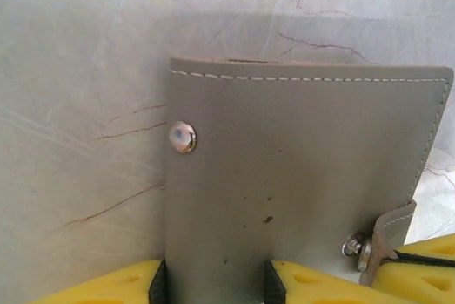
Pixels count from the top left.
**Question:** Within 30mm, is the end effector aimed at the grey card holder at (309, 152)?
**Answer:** No

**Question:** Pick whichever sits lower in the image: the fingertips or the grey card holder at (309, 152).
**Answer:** The fingertips

